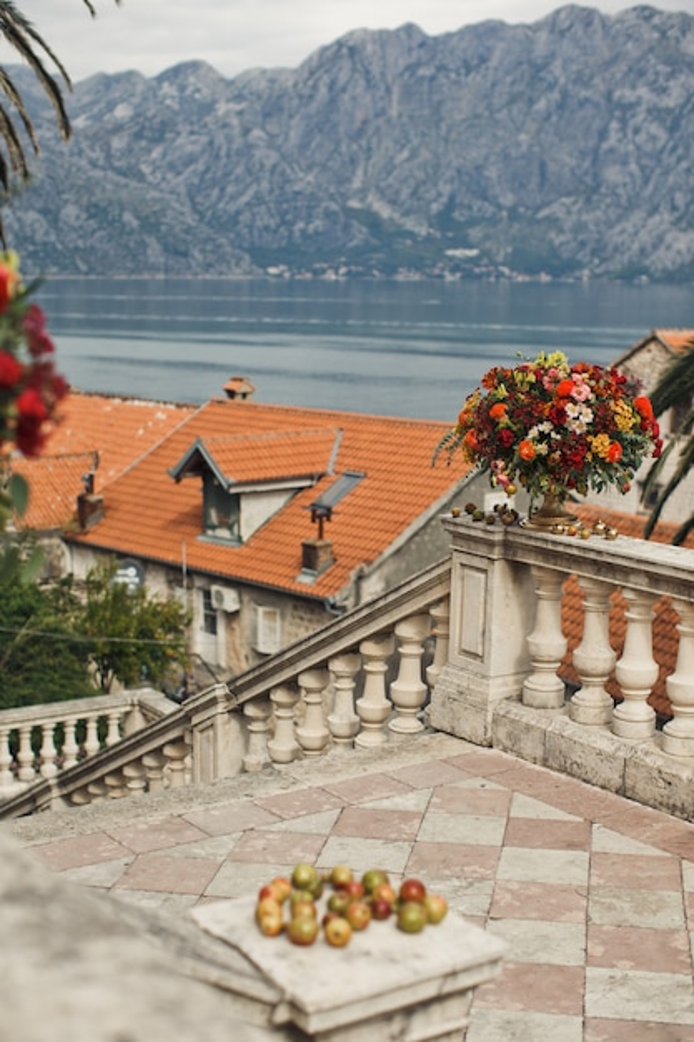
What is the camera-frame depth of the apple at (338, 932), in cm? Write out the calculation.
Opposite edges: (338, 915), (338, 948)
Physical size across the view ≈ 7.7 cm
Apparent size = 948 − 915 = 33 px
Focal length ≈ 1430 px
Distance = focal length × physical size ÷ apparent size = 1430 × 7.7 ÷ 33 = 333.7 cm
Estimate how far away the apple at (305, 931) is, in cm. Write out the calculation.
Opposite edges: (286, 931), (319, 931)
Physical size across the view ≈ 7.7 cm
Apparent size = 319 − 286 = 33 px
Distance = focal length × physical size ÷ apparent size = 1430 × 7.7 ÷ 33 = 333.7 cm
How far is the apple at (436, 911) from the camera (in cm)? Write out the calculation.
Opposite edges: (435, 894), (435, 925)
Physical size across the view ≈ 7.6 cm
Apparent size = 925 − 894 = 31 px
Distance = focal length × physical size ÷ apparent size = 1430 × 7.6 ÷ 31 = 350.6 cm
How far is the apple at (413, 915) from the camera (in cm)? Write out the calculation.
Opposite edges: (411, 901), (411, 934)
Physical size across the view ≈ 8.0 cm
Apparent size = 934 − 901 = 33 px
Distance = focal length × physical size ÷ apparent size = 1430 × 8.0 ÷ 33 = 346.7 cm
